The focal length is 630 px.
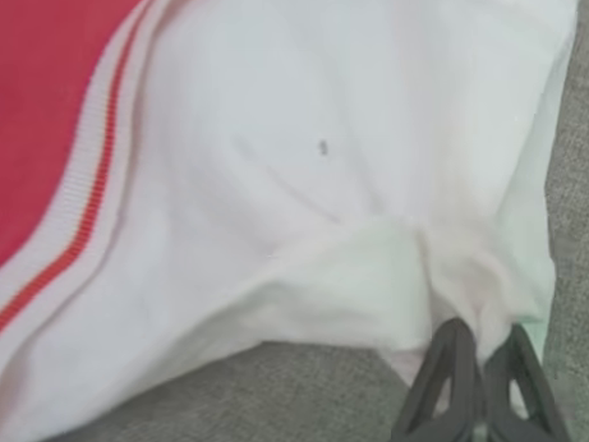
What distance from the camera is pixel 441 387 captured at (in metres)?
0.084

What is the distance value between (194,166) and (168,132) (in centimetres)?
1.1

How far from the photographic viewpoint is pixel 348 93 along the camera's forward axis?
125 millimetres

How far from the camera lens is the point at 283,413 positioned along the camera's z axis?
4.72 inches

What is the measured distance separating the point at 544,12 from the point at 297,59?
0.170 ft

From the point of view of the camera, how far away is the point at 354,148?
11.9 centimetres

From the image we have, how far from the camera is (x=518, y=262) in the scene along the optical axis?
102 millimetres

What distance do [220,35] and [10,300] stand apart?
6.2cm

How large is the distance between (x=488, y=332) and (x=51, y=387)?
76 millimetres

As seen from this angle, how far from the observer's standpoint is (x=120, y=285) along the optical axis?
0.411ft

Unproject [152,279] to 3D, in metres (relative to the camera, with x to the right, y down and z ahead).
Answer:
(-0.024, 0.011, 0.124)

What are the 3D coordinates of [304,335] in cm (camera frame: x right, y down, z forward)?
(0.2, 2.0, 11.1)

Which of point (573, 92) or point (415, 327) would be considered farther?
point (573, 92)

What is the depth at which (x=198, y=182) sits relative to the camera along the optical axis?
0.125m

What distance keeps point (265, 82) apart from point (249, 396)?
0.060m

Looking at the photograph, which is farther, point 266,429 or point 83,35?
point 83,35

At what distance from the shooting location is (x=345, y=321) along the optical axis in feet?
0.346

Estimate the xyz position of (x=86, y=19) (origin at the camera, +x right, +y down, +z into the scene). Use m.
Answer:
(-0.044, -0.044, 0.152)

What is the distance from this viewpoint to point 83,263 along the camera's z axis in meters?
0.127
